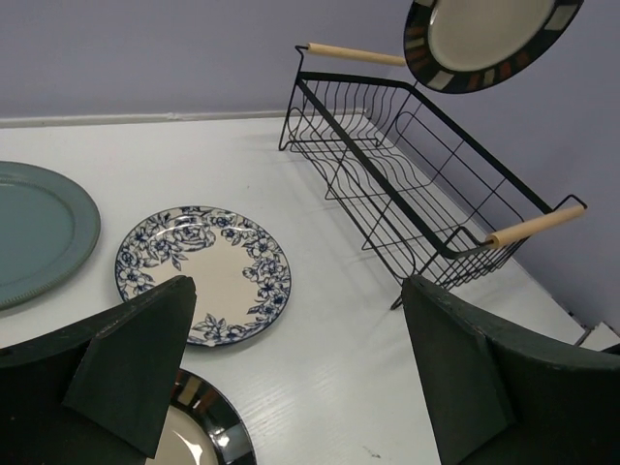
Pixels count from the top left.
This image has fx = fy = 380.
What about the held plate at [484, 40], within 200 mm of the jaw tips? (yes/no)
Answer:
no
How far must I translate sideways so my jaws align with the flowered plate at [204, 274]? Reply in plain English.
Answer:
Around 132 mm left.
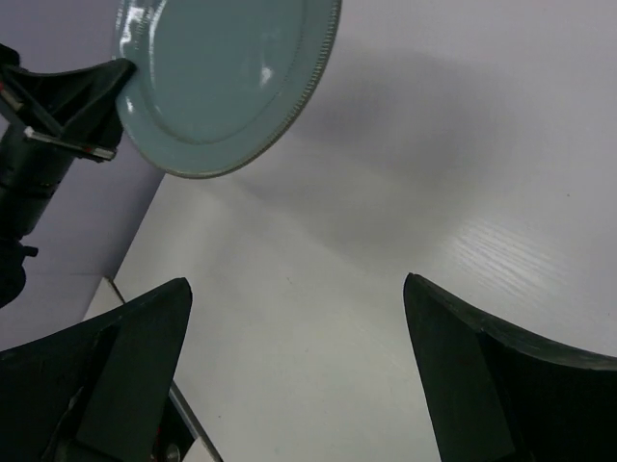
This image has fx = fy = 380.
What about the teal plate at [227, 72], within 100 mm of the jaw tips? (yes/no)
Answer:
no
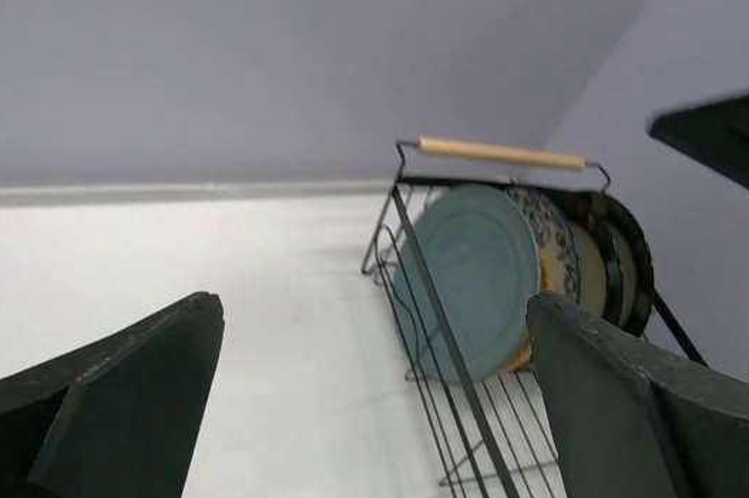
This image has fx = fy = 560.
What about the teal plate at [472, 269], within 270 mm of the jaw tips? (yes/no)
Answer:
no
